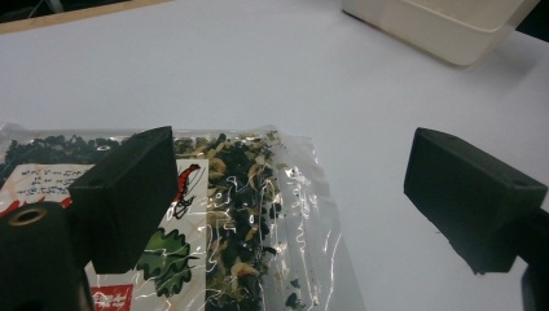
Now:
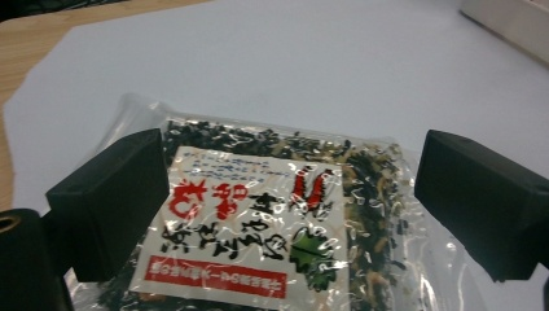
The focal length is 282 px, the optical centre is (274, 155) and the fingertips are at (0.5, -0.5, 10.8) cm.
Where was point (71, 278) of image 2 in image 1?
out of view
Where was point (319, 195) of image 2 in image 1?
[180, 191]
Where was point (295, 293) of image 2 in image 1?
[142, 304]
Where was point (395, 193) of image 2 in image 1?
[269, 178]
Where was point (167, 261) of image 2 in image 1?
out of view
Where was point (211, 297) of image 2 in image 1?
out of view
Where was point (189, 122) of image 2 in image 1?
[39, 139]
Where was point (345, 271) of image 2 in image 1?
[202, 268]
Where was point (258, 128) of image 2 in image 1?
[123, 135]
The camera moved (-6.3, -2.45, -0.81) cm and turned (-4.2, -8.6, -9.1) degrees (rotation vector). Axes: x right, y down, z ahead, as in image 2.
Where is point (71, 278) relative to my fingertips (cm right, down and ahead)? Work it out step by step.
Same point in image 1: out of view, so can't triangulate
Depth by eye ≈ 14.2 cm
Right of the camera ≈ -10.4 cm
Down from the camera ≈ 6.2 cm
From the fingertips = (right, down, depth) - fingertips = (-10.4, 6.2, 14.2) - (0.5, -0.5, 10.8) = (-10.9, 6.7, 3.4) cm
Would closing now pinch that exact spot? no
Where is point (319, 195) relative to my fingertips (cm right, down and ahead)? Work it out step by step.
Same point in image 1: (180, 191)
Lens distortion: small
Without the rotation = (180, 191) rotated by (4.2, 8.6, 9.1) degrees = (223, 158)
Parallax in x = 223 - 319 = -96 px
Pixels from centre = 223 - 274 = -51 px
Depth = (focal length * move right - pixels from centre * move ahead) / parallax = (282 * (-6.3) - (-51) * (-0.81)) / (-96) = (-1776.6 - 41.31) / (-96) = -1817.91 / (-96) = 18.9 cm
Right of the camera = (x - centre x) * depth / focal length = (319 - 274) * 18.9 / 282 = 3.0 cm
Down from the camera = (y - centre y) * depth / focal length = (195 - 155) * 18.9 / 282 = 2.7 cm
From the fingertips = (right, down, depth) - fingertips = (3.0, 2.7, 18.9) - (0.5, -0.5, 10.8) = (2.5, 3.2, 8.1) cm
Would closing now pinch that exact spot? no
